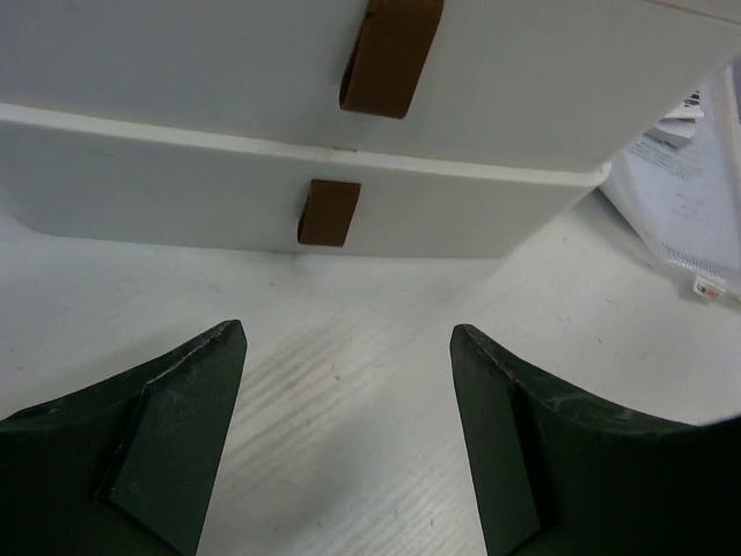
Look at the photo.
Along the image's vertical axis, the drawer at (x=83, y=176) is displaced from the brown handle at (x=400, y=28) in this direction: down.
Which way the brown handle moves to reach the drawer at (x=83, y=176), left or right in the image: left.
